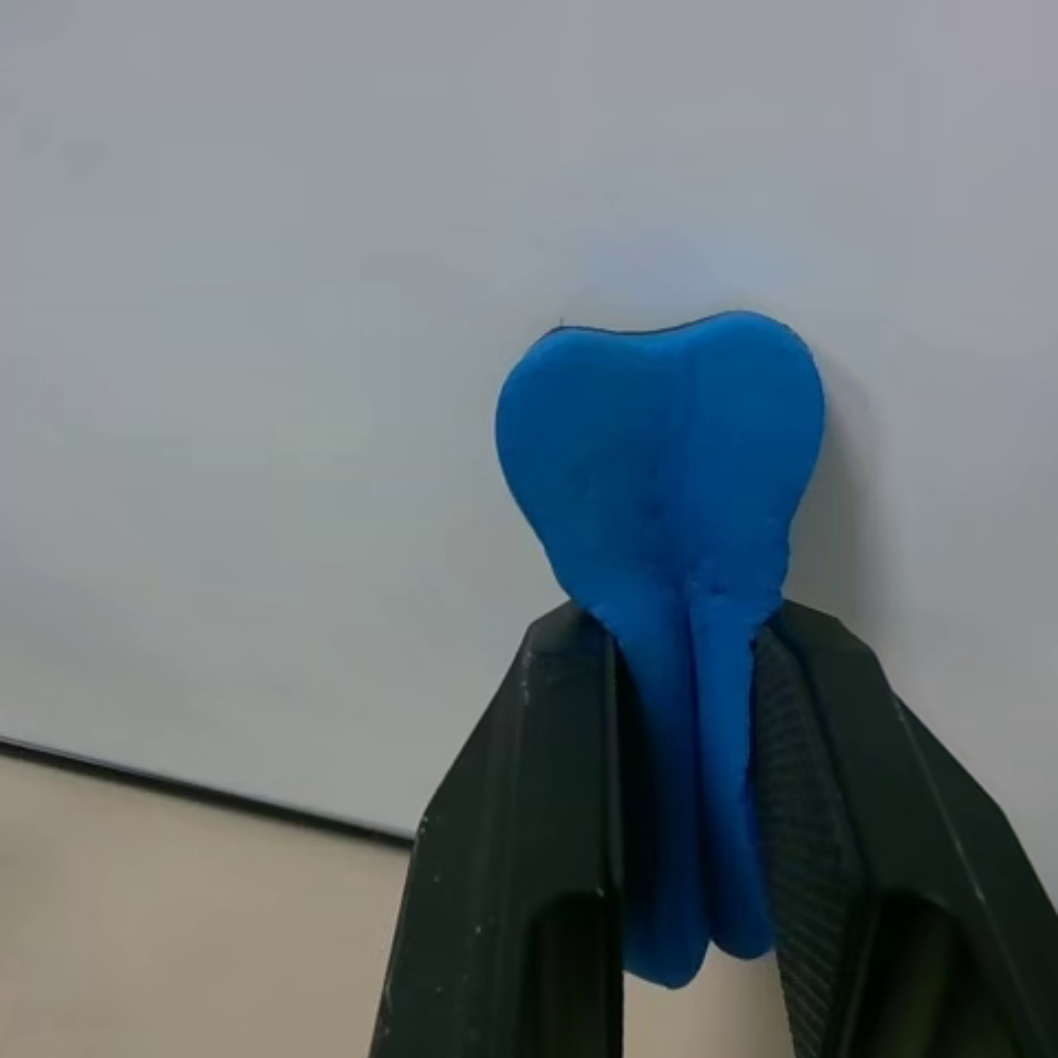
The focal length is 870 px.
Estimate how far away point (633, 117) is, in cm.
8.7
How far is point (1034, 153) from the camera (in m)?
0.081
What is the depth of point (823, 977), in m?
0.066
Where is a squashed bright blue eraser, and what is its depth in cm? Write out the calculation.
Location: (666, 474)
Edges: (653, 332), (707, 945)
Span in the image = √((707 − 653)² + (945 − 332)²) = 615 px
Physical span ≈ 6.3 cm
Distance from the camera = focal length × physical span ÷ span in the image = 870 × 6.3 ÷ 615 = 8.9 cm
